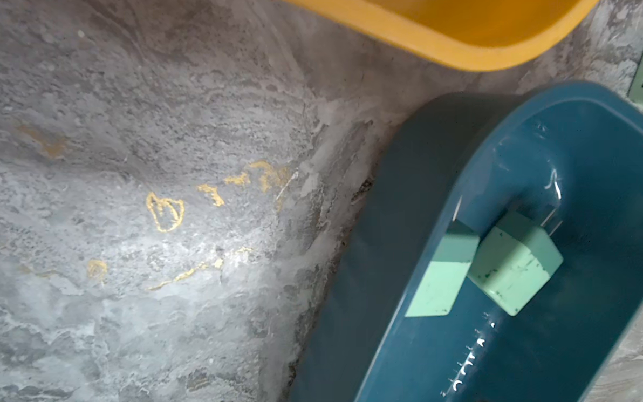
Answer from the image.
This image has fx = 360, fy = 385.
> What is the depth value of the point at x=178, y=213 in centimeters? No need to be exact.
~15 centimeters.
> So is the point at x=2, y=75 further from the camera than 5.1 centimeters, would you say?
Yes.
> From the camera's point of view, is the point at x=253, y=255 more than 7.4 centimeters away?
Yes.
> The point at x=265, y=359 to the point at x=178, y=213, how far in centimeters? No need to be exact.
~9 centimeters.
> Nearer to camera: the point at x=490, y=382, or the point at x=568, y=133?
The point at x=568, y=133.
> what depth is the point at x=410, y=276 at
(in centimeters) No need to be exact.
~12 centimeters.
